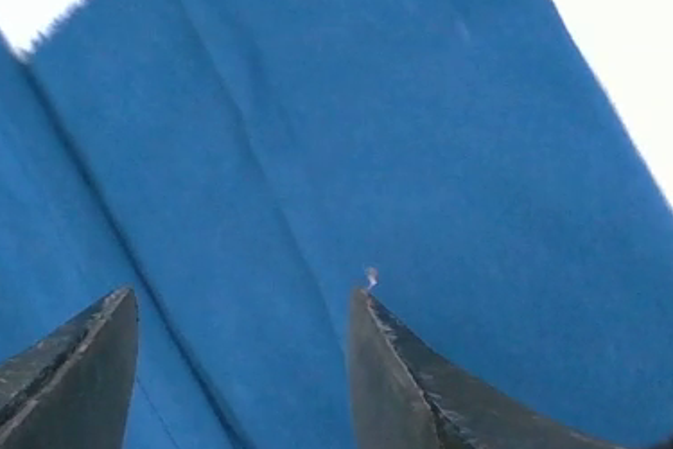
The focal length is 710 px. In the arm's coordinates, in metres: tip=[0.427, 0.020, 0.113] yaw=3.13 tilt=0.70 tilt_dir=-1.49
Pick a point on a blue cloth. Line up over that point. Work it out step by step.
Blue cloth: at (331, 85)
Going straight down, the gripper lands at: (273, 227)
Gap right in the picture ≈ 0.018 m
Gap up in the picture ≈ 0.047 m
Picture right, in the arm's axes = (cos(yaw), sin(yaw)) = (cos(3.13), sin(3.13)) = (-1.000, 0.012)
Picture up, in the arm's axes = (-sin(yaw), cos(yaw)) = (-0.012, -1.000)
Move = gap right × picture right + gap up × picture up = 0.018 × (-1.000, 0.012) + 0.047 × (-0.012, -1.000) = (-0.019, -0.047) m
Goal = tip + move = (0.427, 0.020) + (-0.019, -0.047) = (0.408, -0.027) m
Length of the move = √((-0.019)² + (-0.047)²) = 0.051 m
Lined up before moving (within 0.02 m)? 0.051 ≥ 0.02, so no
